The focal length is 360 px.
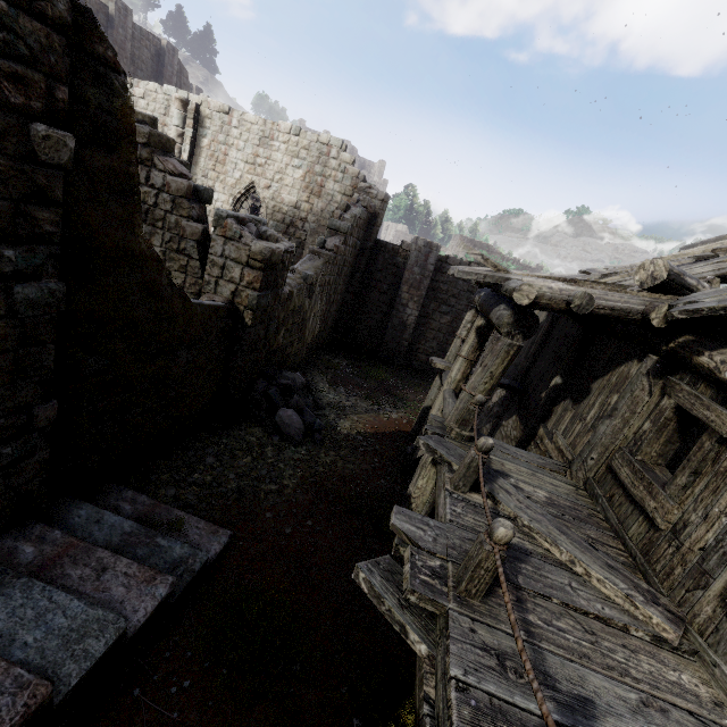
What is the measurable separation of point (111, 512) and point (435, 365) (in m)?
7.62

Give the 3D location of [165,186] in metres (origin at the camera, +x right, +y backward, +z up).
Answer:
(-4.47, -8.20, 3.99)

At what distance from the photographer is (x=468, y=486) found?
15.0ft

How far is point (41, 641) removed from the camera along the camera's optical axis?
3.20m

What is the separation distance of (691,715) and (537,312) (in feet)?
34.5

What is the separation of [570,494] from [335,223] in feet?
39.1

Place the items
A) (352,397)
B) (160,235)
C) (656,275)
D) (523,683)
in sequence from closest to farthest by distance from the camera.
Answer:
(523,683), (656,275), (160,235), (352,397)

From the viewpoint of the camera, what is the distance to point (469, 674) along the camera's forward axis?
256 cm

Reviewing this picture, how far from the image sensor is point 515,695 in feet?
8.24

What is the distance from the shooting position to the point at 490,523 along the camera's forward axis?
334cm

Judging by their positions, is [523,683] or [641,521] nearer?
[523,683]

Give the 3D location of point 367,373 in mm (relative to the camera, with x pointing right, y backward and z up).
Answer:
(175, -15992, -425)

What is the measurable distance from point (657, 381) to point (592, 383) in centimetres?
155

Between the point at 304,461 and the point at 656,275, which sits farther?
the point at 304,461

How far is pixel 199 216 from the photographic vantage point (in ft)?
27.9

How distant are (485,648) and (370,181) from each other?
279 ft

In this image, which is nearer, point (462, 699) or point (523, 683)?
point (462, 699)

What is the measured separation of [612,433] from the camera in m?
5.59

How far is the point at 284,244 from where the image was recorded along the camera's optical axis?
862 cm

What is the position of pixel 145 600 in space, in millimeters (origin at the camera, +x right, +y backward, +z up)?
(-2393, -3998, -2605)

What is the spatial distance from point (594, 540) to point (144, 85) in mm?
23956

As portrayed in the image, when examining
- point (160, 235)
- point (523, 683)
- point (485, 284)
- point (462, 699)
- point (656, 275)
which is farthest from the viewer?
point (160, 235)

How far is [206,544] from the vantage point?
550 centimetres
